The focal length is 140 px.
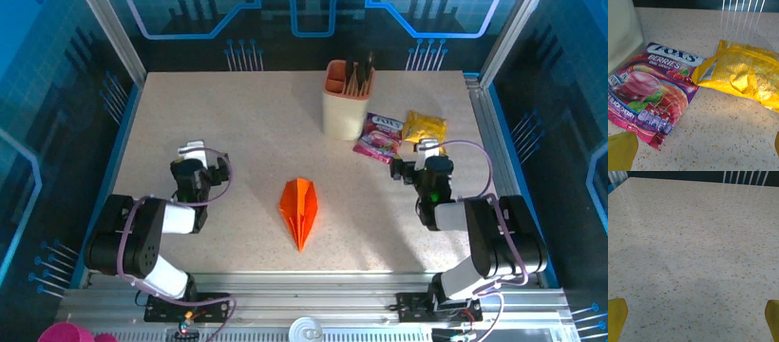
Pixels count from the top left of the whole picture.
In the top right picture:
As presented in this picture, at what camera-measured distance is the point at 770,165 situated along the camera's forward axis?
14.1 centimetres

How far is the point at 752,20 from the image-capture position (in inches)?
14.21

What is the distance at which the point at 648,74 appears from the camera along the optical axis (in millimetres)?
190

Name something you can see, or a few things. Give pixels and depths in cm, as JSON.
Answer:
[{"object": "pink packet", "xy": [648, 94], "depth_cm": 16.9}, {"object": "yellow packet", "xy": [750, 76], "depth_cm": 16.7}]

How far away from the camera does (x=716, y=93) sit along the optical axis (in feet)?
0.668

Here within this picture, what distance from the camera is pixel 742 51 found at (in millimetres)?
194

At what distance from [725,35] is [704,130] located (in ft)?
0.750

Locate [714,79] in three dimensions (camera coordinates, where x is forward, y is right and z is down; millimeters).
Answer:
(170, 25, -8)

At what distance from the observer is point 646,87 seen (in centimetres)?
17.6

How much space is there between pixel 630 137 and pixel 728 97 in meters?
0.143

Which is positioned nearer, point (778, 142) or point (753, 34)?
point (778, 142)

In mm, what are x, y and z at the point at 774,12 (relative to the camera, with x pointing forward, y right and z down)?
(392, 237, -216)

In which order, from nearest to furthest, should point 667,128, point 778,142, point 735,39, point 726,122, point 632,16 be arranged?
point 778,142
point 667,128
point 726,122
point 632,16
point 735,39

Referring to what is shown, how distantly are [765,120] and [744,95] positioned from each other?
0.043 metres

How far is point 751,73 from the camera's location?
0.167 meters

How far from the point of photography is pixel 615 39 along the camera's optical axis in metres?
0.200

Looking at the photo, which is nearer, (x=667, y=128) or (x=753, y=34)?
(x=667, y=128)

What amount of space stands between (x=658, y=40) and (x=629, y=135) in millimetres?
248
